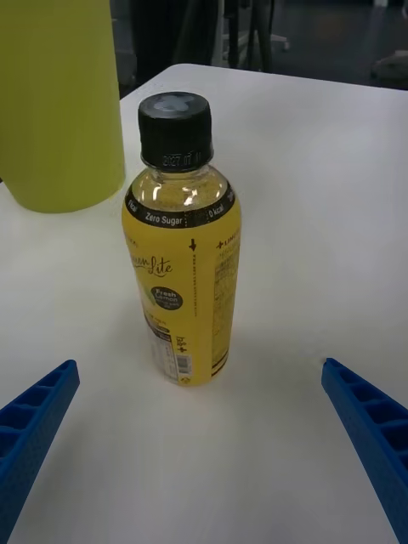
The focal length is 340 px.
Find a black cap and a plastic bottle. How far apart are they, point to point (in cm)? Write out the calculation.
Black cap: at (176, 131), depth ≈ 12.9 cm
Plastic bottle: at (182, 229), depth ≈ 14.9 cm
Gap in the image plane ≈ 3.6 cm
Depth gap = 14.9 − 12.9 = 2.0 cm
Distance = √(gap in the image plane² + depth gap²) = √(3.6² + 2.0²) = 4.1 cm
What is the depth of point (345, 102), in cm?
65.7
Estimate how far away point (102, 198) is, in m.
0.436
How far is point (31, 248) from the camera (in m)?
0.378
